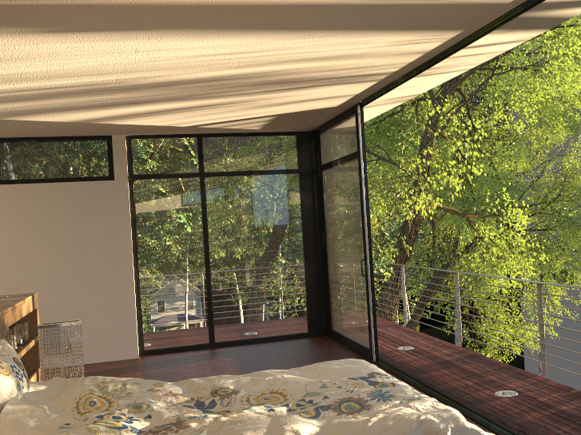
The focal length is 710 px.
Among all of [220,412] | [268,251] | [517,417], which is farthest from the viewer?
[268,251]

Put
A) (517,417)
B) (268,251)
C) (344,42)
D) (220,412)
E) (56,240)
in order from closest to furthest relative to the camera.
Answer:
(220,412) < (344,42) < (517,417) < (56,240) < (268,251)

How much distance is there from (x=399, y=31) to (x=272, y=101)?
1877 mm

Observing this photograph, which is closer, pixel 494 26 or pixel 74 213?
pixel 494 26

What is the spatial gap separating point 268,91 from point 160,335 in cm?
415

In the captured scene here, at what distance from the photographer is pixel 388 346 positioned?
745 centimetres

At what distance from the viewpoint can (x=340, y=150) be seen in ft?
24.4

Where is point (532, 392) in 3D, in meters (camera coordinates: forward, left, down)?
(5.11, -1.80, 1.31)

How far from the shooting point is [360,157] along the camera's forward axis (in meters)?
6.76

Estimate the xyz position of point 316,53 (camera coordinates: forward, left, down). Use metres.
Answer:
(3.95, -0.15, -0.92)

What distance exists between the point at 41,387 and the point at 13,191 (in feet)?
15.6

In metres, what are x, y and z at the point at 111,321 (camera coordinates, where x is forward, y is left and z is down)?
(8.03, 1.94, 1.13)

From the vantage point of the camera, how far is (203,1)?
8.60 ft

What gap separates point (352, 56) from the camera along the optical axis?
4.26m

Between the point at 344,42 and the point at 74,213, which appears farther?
the point at 74,213

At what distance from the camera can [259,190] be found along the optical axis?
27.8 ft

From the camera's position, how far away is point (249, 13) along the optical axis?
2.90 m

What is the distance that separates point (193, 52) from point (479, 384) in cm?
356

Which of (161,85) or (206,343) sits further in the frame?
(206,343)

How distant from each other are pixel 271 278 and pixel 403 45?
4.71 m

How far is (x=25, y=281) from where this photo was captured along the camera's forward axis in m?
7.88

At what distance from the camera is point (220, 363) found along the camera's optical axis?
7.35 m

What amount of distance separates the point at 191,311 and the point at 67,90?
489cm
